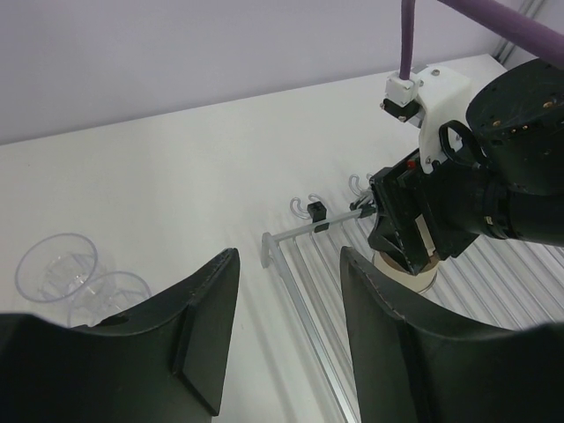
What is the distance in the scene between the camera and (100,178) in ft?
1.823

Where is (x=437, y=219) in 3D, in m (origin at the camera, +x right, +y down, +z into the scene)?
(0.123, 0.006, 0.280)

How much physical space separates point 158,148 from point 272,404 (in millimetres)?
444

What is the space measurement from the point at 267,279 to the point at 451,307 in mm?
254

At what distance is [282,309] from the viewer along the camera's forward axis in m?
0.453

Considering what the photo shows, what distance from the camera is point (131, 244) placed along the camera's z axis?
49.3 cm

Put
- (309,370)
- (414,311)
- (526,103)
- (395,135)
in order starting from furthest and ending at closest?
(395,135) → (309,370) → (526,103) → (414,311)

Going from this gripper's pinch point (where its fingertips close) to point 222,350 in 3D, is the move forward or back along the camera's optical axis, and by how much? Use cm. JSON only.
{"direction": "back", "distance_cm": 3.4}

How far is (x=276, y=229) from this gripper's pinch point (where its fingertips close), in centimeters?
37.3

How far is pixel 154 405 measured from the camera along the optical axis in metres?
0.066

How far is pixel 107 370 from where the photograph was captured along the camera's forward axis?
5.1 centimetres

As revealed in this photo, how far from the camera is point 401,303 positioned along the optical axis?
86 millimetres

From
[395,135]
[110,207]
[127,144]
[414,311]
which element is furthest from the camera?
[395,135]

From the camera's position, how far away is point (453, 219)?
0.898 feet

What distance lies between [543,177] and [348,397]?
32.7 cm

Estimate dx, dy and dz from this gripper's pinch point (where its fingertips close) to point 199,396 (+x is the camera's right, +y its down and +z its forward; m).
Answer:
(-0.024, 0.029, -0.061)

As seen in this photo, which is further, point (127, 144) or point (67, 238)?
point (127, 144)

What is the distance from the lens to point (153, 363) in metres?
0.060

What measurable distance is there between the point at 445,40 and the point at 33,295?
35.55 inches

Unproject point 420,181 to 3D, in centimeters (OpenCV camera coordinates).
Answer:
(10.5, -2.4, 26.9)

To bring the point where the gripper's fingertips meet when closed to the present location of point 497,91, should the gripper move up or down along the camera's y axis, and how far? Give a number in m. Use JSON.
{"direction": "up", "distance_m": 0.086}

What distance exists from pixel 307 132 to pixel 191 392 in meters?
0.595

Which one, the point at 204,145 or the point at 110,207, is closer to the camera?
the point at 110,207

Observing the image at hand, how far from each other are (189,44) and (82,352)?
61.5 centimetres

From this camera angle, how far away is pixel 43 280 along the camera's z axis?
1.493ft

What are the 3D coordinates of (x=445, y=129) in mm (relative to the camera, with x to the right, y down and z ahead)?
(122, -63, 262)

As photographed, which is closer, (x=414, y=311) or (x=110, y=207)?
(x=414, y=311)
